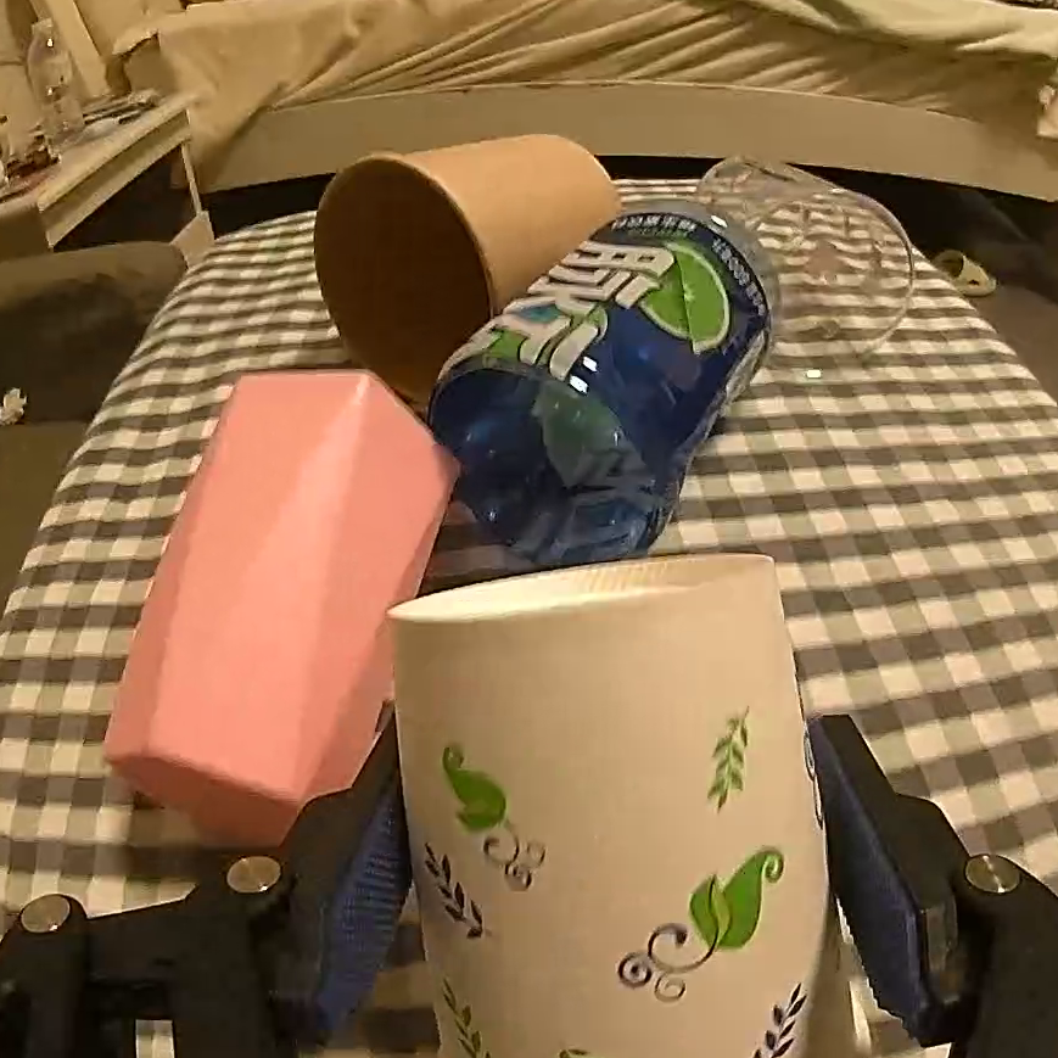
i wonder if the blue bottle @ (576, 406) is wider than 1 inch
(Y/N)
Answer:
Y
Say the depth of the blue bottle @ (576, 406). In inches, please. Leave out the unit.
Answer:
6.3
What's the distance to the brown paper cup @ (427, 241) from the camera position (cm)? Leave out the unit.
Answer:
25.5
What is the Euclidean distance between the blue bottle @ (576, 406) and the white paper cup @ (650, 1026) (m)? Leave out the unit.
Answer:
0.123
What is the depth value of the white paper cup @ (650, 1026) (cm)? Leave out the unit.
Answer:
7.3
